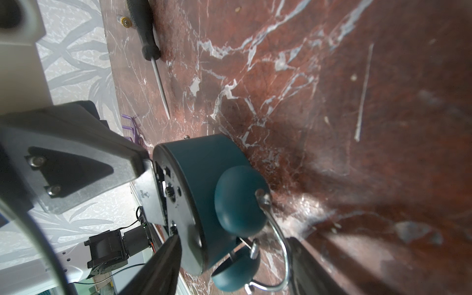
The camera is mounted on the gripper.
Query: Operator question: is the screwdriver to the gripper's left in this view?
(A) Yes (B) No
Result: A
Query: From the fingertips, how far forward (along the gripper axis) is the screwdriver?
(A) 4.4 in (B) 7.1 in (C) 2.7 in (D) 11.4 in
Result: B
